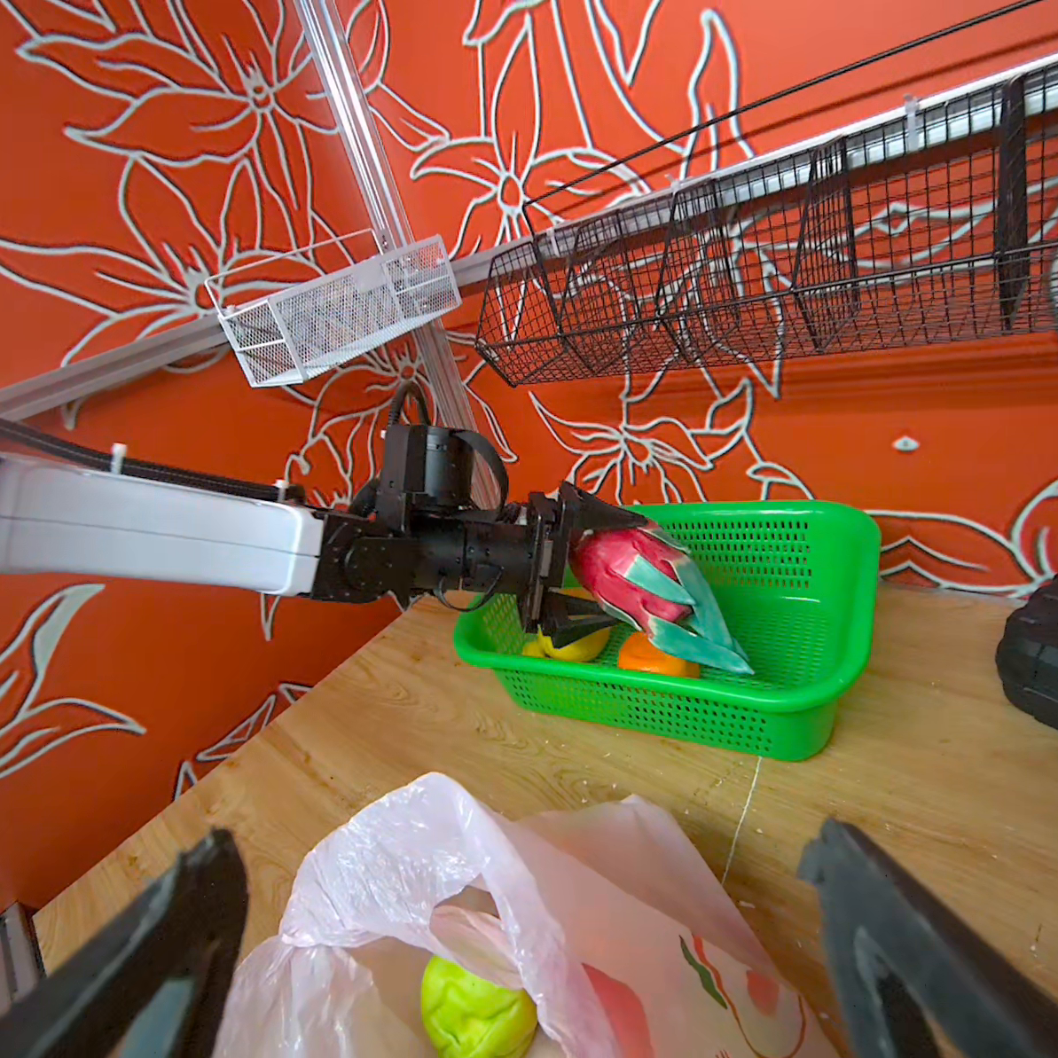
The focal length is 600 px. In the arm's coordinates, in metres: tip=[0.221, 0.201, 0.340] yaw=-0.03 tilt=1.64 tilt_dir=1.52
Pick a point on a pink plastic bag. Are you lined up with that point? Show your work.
Pink plastic bag: at (619, 999)
Where the gripper would land if lowered vertically: below the image
Error right in the image ≈ -0.019 m
Error up in the image ≈ 0.081 m
Image right, in the arm's axes = (cos(yaw), sin(yaw)) = (cos(-0.03), sin(-0.03)) = (1.000, -0.030)
Image up, in the arm's axes = (-sin(yaw), cos(yaw)) = (0.030, 1.000)
Move = error right * image right + error up * image up = -0.019 * (1.000, -0.030) + 0.081 * (0.030, 1.000) = (-0.017, 0.082) m
Target = tip + move = (0.221, 0.201) + (-0.017, 0.082) = (0.204, 0.283) m
Length of the move = sqrt((-0.017)^2 + 0.082^2) = 0.084 m
Lined up (within 0.02 m)? 0.084 >= 0.02, so no
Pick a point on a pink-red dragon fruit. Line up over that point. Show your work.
Pink-red dragon fruit: at (637, 570)
Where the gripper would land if lowered vertically: below the image
Error right in the image ≈ 0.041 m
Error up in the image ≈ 0.381 m
Image right, in the arm's axes = (cos(yaw), sin(yaw)) = (cos(-0.03), sin(-0.03)) = (1.000, -0.030)
Image up, in the arm's axes = (-sin(yaw), cos(yaw)) = (0.030, 1.000)
Move = error right * image right + error up * image up = 0.041 * (1.000, -0.030) + 0.381 * (0.030, 1.000) = (0.052, 0.380) m
Target = tip + move = (0.221, 0.201) + (0.052, 0.380) = (0.273, 0.581) m
Length of the move = sqrt(0.052^2 + 0.380^2) = 0.384 m
Lined up already (within 0.02 m)? 0.384 >= 0.02, so no
